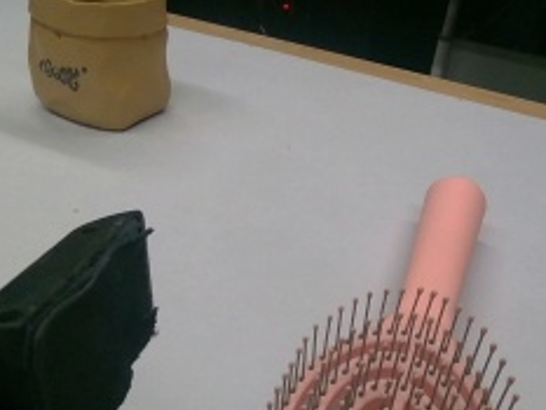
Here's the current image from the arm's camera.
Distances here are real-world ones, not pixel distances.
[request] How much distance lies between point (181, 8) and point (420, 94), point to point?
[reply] 151.0 cm
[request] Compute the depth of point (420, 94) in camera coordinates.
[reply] 41.2 cm
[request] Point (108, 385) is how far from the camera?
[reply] 7.8 cm
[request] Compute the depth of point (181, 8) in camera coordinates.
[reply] 174.3 cm
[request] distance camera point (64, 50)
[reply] 29.7 cm
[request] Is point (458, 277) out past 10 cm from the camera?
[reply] yes
